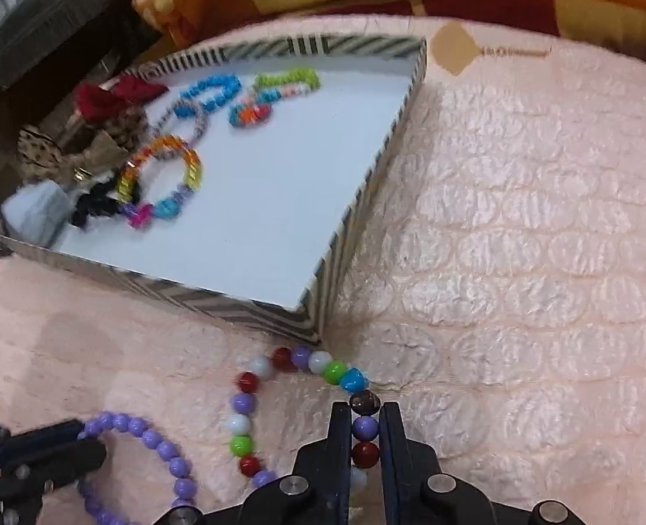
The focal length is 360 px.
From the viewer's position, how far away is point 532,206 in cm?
16.8

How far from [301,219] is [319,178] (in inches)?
1.15

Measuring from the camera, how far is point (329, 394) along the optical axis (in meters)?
0.14

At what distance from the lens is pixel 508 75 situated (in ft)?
0.78

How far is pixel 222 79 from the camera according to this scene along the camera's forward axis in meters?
0.29

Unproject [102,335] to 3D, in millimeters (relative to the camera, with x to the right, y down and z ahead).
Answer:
(-126, 36, 175)

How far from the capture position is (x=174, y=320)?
16.9 cm

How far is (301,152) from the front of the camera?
0.703 feet

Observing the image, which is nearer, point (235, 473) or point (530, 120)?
point (235, 473)

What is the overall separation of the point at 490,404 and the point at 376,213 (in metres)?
0.10

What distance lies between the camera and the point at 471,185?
181mm

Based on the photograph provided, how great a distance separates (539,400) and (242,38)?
374 mm

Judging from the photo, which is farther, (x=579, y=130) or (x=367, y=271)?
(x=579, y=130)

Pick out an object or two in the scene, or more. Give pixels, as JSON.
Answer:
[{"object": "multicoloured bracelet", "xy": [295, 417]}]

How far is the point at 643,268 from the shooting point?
13.6 cm

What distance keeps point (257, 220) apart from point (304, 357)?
0.269ft

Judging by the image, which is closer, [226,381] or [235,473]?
[235,473]

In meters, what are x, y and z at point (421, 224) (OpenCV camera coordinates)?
(0.047, -0.019, 0.172)
